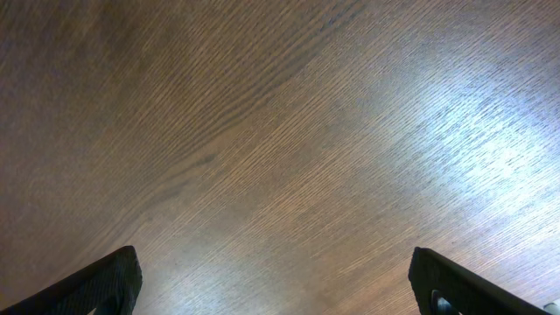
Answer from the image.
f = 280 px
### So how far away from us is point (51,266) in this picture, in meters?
The camera is 0.314 m from point (51,266).

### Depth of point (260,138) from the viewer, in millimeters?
The depth is 244 mm.

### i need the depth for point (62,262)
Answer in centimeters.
Close to 31.1 cm.

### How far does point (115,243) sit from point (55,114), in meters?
That's roughly 0.141 m.

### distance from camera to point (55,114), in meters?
Roughly 0.242 m.

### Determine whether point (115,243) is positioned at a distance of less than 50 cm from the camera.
Yes

